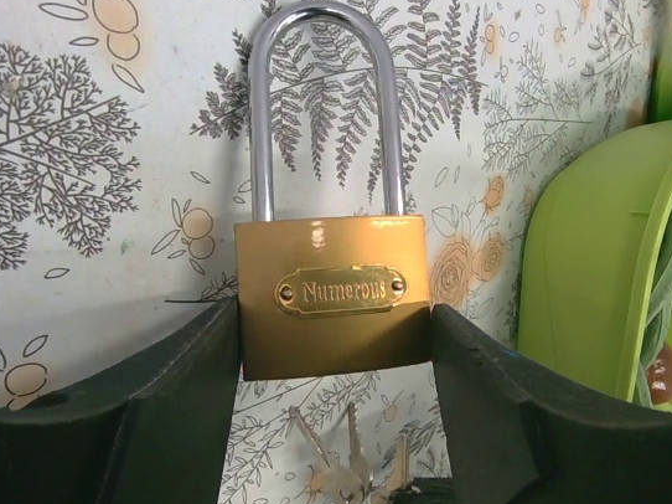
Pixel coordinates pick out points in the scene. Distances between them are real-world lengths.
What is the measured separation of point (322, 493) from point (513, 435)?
0.17m

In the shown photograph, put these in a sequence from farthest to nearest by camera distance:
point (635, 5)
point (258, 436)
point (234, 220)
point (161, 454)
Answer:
1. point (635, 5)
2. point (258, 436)
3. point (234, 220)
4. point (161, 454)

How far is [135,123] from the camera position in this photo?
131 millimetres

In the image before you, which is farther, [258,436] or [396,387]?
[396,387]

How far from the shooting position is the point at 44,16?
11.2 cm

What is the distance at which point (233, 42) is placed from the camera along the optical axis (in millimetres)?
146

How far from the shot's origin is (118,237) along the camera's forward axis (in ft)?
0.44

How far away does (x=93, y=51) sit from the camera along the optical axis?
12.0 centimetres

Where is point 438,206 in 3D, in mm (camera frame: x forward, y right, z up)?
(237, 50, 22)

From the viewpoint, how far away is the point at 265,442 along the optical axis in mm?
189

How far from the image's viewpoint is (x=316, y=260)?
0.14 metres

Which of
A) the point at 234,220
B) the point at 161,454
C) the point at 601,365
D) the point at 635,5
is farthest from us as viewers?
the point at 635,5

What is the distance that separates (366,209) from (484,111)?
0.10 metres

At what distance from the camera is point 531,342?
0.32 m

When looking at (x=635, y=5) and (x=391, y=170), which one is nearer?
(x=391, y=170)

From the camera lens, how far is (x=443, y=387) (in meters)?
0.13

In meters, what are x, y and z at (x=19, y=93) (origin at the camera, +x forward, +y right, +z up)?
(0.111, -0.073, 0.036)

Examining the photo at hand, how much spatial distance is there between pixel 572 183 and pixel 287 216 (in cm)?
20.3

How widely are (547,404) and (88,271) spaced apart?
115mm

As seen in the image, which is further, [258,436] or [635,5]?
[635,5]

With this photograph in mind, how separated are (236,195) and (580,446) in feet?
0.41

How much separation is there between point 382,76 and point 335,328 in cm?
7.8

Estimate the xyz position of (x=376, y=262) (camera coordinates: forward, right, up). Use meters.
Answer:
(0.142, 0.012, -0.003)
